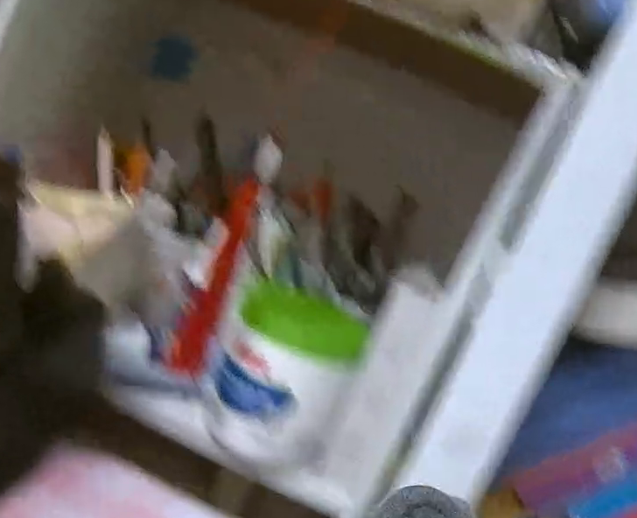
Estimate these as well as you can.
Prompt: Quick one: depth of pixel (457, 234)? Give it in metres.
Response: 0.587 metres

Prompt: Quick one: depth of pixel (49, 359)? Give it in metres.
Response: 0.336 metres

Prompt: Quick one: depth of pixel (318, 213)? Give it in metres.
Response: 0.546 metres

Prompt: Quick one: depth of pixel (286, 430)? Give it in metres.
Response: 0.406 metres

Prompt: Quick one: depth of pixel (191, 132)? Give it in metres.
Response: 0.657 metres

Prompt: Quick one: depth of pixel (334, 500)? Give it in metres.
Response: 0.413 metres

